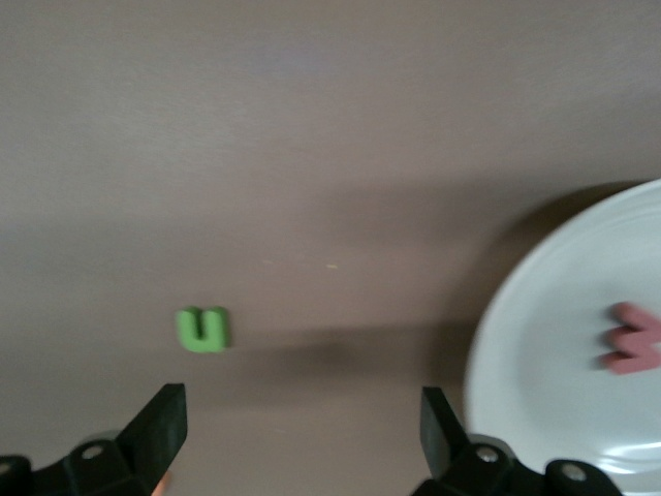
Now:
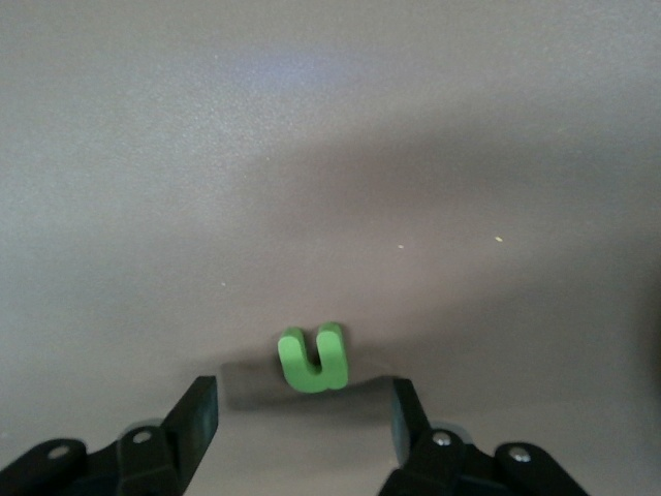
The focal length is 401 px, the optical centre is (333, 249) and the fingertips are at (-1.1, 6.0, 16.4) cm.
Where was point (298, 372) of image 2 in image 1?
[189, 337]
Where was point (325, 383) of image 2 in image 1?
[208, 347]
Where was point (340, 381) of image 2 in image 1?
[216, 347]
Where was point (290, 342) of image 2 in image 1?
[186, 315]
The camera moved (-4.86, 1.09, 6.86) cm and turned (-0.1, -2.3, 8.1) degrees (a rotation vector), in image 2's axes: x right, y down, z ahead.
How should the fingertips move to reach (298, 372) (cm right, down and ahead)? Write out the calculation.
In image 1: (189, 337)
Lens distortion: small
Corrected for the turn = (189, 337) rotated by (0.1, 2.3, -8.1) degrees = (220, 353)
Disparity in x = 220 - 298 = -78 px
Pixels from centre = 220 - 333 = -113 px
Depth = (focal length * move right - pixels from centre * move ahead) / disparity = (401 * (-4.86) - (-113) * 6.86) / (-78) = (-1948.86 - (-775.18)) / (-78) = -1173.68 / (-78) = 15.0 cm
Right of the camera = (x - centre x) * depth / focal length = (298 - 333) * 15.0 / 401 = -1.3 cm
Down from the camera = (y - centre y) * depth / focal length = (372 - 249) * 15.0 / 401 = 4.6 cm
Offset = (right, down, depth) - fingertips = (-1.3, 4.6, 15.0) - (-1.1, 6.0, 16.4) = (-0.2, -1.4, -1.4) cm
Between the fingers? maybe
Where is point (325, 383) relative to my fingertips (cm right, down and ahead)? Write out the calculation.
In image 1: (208, 347)
Lens distortion: small
Corrected for the turn = (208, 347) rotated by (0.1, 2.3, -8.1) degrees = (240, 361)
Disparity in x = 240 - 325 = -85 px
Pixels from centre = 240 - 333 = -93 px
Depth = (focal length * move right - pixels from centre * move ahead) / disparity = (401 * (-4.86) - (-93) * 6.86) / (-85) = (-1948.86 - (-637.98)) / (-85) = -1310.88 / (-85) = 15.4 cm
Right of the camera = (x - centre x) * depth / focal length = (325 - 333) * 15.4 / 401 = -0.3 cm
Down from the camera = (y - centre y) * depth / focal length = (383 - 249) * 15.4 / 401 = 5.1 cm
Offset = (right, down, depth) - fingertips = (-0.3, 5.1, 15.4) - (-1.1, 6.0, 16.4) = (0.8, -0.9, -1.0) cm
Between the fingers? yes
